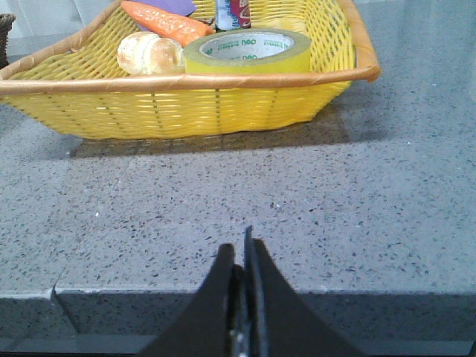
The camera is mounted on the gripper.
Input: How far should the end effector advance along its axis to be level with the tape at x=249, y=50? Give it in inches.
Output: approx. 11.2in
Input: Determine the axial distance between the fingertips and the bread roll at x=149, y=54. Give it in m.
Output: approx. 0.300m
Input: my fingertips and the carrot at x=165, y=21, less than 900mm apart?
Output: yep
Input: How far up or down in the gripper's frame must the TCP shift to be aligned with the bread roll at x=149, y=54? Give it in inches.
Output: 1.9in up
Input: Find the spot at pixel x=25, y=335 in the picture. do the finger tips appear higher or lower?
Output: higher
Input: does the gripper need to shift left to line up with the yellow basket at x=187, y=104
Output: yep
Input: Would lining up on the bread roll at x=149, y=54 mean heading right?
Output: nope
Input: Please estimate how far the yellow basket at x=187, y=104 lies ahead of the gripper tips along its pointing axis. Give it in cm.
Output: approx. 18.0cm
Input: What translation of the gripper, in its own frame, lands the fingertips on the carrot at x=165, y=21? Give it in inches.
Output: 3.5in left, 3.3in up and 14.6in forward
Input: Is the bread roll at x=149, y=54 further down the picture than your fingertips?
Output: nope
